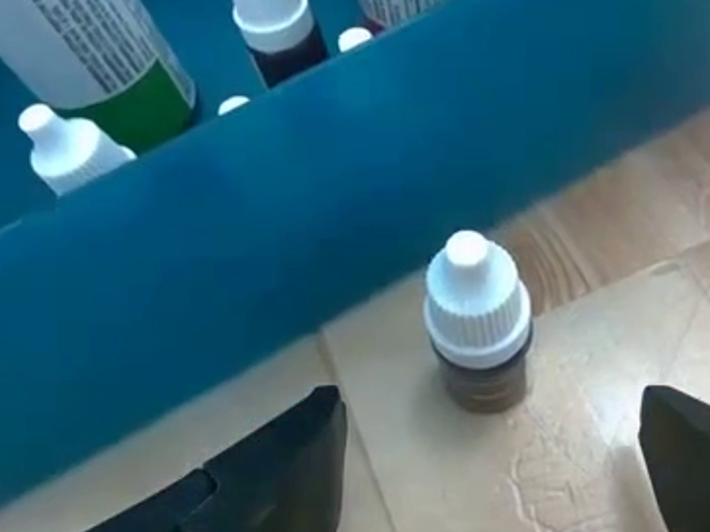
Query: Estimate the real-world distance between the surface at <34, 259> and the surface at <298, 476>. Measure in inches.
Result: It's about 2 inches.
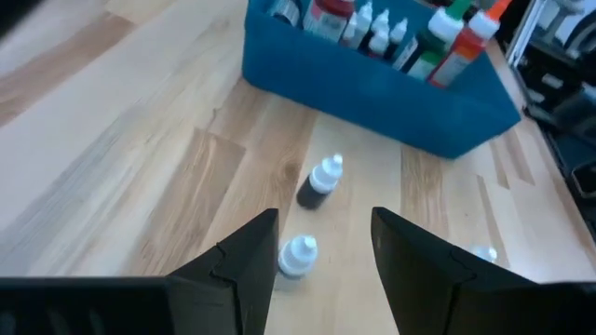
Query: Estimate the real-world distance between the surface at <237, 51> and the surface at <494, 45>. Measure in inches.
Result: It's about 23 inches.
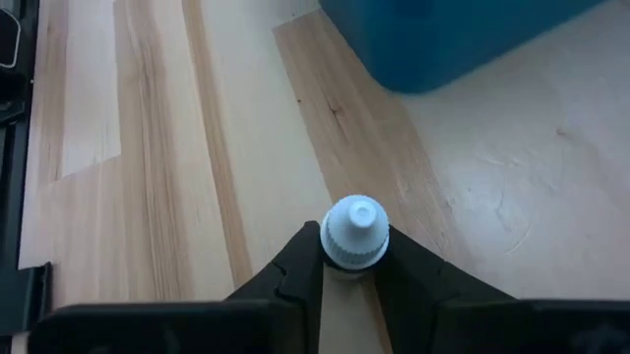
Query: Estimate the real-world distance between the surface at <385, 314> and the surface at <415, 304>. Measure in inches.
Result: It's about 1 inch.
